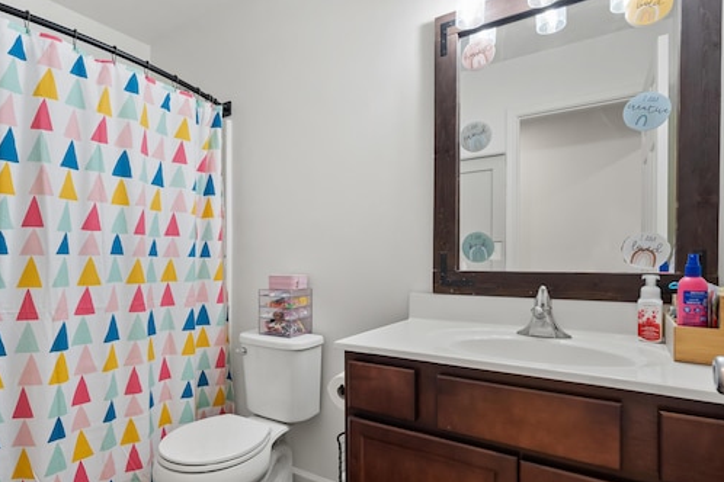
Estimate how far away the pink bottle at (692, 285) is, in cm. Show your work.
Edges: (692, 253), (692, 327)
Actual size ~ 16.9 cm
Size in pixels = 327 - 253 = 74 px
Focal length ~ 430 px
Distance from the camera = focal length * actual size / size in pixels = 430 * 16.9 / 74 = 98.2 cm
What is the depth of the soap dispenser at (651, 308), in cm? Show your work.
Edges: (650, 273), (650, 342)
Actual size ~ 18.5 cm
Size in pixels = 342 - 273 = 69 px
Distance from the camera = focal length * actual size / size in pixels = 430 * 18.5 / 69 = 115.3 cm
